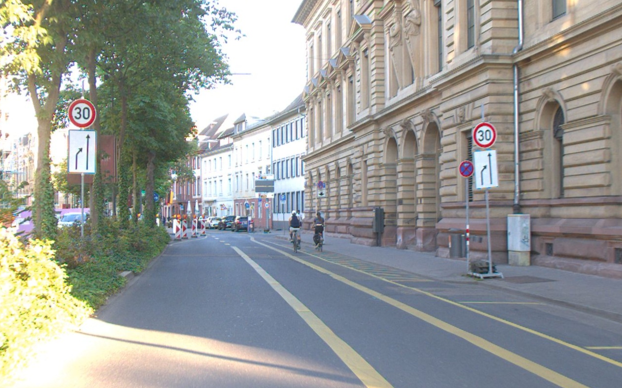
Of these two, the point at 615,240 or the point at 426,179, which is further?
the point at 426,179

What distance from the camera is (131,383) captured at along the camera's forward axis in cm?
704

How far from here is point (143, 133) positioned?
31.1 m

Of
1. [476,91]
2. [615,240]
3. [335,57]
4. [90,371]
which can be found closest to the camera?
[90,371]

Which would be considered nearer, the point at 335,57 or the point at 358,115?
the point at 358,115

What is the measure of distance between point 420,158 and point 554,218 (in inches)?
375

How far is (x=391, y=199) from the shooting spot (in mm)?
35968

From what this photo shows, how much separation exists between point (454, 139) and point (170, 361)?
19.3 m

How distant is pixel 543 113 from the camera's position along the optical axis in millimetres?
22112

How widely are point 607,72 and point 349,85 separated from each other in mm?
29009

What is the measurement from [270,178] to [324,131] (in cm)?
2079

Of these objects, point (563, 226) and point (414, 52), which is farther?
point (414, 52)

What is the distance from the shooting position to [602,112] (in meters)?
18.9

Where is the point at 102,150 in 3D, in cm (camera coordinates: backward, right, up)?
(-1869, -495, 98)

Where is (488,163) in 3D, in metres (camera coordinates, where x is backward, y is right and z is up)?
(-19.26, 4.26, 0.69)

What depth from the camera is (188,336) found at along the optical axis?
9.78 metres

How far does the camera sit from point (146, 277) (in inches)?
719

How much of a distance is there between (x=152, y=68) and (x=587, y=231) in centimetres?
1348

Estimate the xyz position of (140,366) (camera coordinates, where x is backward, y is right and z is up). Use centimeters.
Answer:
(-784, -171, -165)

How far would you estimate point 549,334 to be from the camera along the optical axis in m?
10.6

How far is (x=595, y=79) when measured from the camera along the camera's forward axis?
63.2ft

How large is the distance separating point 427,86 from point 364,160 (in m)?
11.0

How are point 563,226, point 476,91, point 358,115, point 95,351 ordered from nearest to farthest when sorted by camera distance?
point 95,351, point 563,226, point 476,91, point 358,115
